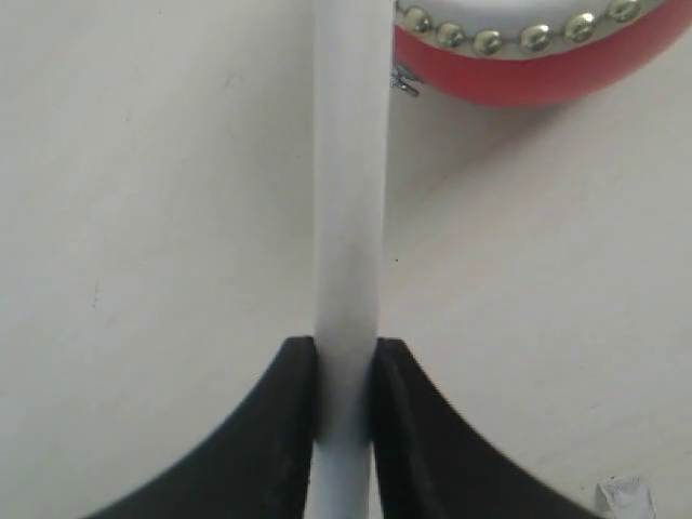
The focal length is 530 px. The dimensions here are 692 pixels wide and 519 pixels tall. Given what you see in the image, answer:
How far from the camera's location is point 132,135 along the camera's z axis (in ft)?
1.081

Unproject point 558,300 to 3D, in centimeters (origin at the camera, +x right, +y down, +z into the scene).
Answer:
(10.1, 3.0, 25.2)

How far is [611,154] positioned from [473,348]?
112 mm

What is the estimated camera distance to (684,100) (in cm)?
22.8

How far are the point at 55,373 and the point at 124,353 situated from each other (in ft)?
0.207

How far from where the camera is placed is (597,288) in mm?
246

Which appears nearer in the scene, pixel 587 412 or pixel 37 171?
pixel 587 412

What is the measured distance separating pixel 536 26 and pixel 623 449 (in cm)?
19.9

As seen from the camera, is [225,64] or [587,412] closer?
[587,412]

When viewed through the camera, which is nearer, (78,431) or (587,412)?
(587,412)

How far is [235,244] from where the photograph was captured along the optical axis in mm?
311

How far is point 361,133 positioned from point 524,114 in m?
0.183

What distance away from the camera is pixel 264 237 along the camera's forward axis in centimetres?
30.4

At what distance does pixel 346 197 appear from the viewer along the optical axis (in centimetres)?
9.4

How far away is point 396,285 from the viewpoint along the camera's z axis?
0.916ft

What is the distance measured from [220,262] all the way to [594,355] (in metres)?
0.204

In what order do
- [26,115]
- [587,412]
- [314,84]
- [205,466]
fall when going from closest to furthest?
[205,466], [587,412], [314,84], [26,115]

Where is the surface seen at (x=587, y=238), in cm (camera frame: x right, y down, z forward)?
(11.1, 0.1, 24.5)

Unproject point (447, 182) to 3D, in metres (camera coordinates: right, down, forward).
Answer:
(0.051, -0.027, 0.265)

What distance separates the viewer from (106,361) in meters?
0.352

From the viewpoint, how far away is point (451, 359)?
27.2 cm

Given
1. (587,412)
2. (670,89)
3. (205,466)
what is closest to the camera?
(205,466)

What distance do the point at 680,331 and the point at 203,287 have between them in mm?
247
